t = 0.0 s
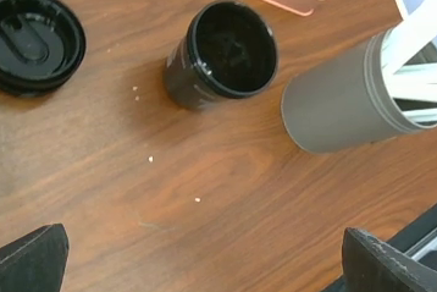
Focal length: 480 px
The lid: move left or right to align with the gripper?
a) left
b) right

b)

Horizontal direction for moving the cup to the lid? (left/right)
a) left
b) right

a)

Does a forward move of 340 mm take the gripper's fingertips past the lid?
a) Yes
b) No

a)

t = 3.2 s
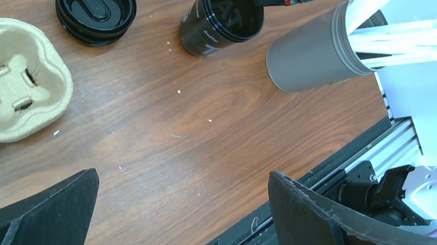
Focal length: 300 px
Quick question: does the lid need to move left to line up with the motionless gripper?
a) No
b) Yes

a)

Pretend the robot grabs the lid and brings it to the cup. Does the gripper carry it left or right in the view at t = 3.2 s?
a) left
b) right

b)

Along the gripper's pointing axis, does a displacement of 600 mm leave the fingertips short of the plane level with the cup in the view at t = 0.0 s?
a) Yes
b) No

b)

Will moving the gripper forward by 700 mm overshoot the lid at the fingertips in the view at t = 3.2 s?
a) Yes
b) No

a)

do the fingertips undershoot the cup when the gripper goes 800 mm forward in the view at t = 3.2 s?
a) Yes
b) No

b)

